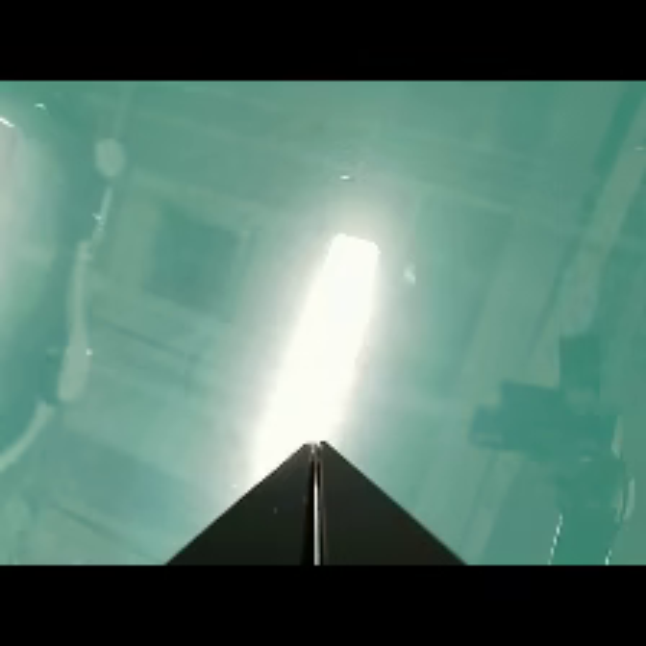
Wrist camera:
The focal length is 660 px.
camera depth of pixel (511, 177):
33.7 cm
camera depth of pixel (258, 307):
38.4 cm
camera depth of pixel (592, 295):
32.4 cm
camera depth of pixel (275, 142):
38.2 cm
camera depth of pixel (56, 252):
42.2 cm
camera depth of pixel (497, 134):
33.9 cm
